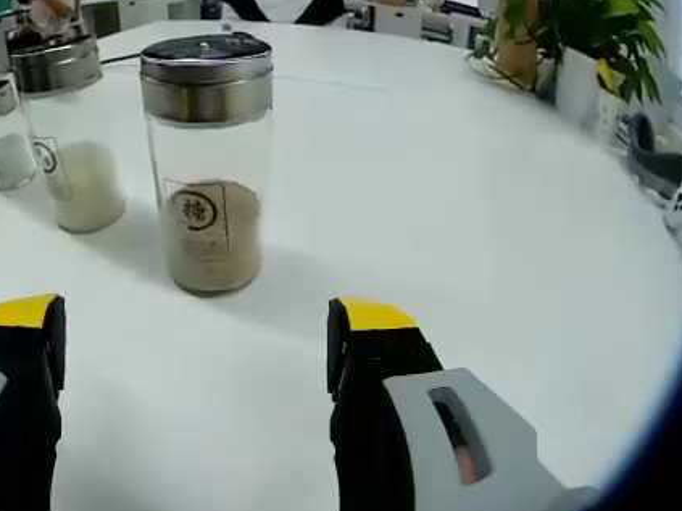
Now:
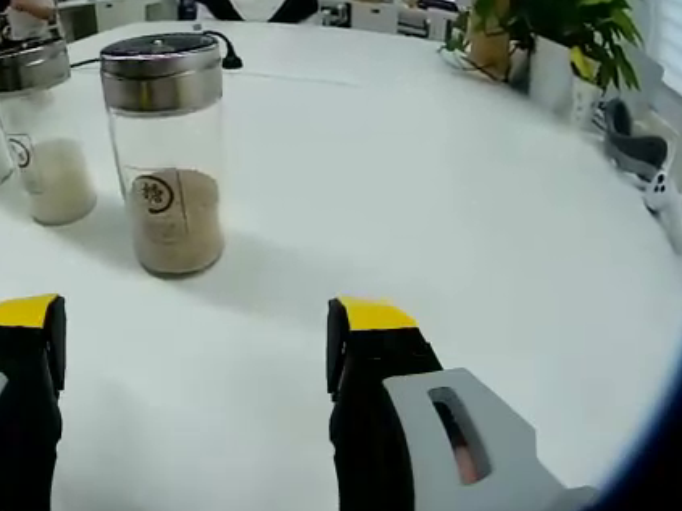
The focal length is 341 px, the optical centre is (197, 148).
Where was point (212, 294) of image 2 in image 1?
[247, 312]
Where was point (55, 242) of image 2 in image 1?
[80, 250]
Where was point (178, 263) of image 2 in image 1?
[214, 281]
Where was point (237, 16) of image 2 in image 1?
[263, 17]
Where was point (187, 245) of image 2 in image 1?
[227, 264]
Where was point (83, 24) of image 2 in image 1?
[105, 22]
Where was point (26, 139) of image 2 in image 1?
[52, 142]
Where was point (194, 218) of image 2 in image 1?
[236, 235]
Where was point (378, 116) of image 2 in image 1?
[410, 125]
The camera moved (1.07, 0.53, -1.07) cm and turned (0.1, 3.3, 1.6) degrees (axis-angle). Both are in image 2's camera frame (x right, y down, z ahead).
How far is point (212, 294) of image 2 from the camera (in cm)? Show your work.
Same point in image 1: (247, 312)
Lens distortion: too large to triangulate
Estimated depth ≈ 16.9 cm
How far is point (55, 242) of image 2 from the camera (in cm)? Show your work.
Same point in image 1: (80, 250)
Lens distortion: too large to triangulate
Estimated depth ≈ 20.7 cm
